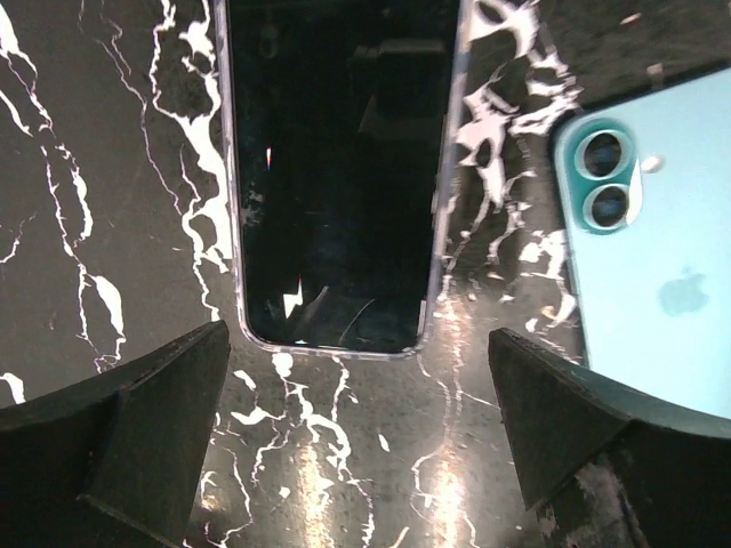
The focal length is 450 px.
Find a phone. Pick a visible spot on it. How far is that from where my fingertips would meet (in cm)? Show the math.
Where the fingertips would meet: pixel (361, 336), depth: about 14.9 cm
Phone: pixel (338, 85), depth: about 14.6 cm
Forward = object depth - fingertip depth = 14.6 - 14.9 = -0.3 cm
Right of the fingertips: about -0.7 cm
Down from the fingertips: about -8.3 cm
Straight-line distance = sqrt(forward^2 + right^2 + down^2) = sqrt((-0.3)^2 + (-0.7)^2 + (-8.3)^2) = 8.3 cm
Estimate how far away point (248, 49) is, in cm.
14.3
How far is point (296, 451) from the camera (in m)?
0.21
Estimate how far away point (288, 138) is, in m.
0.15
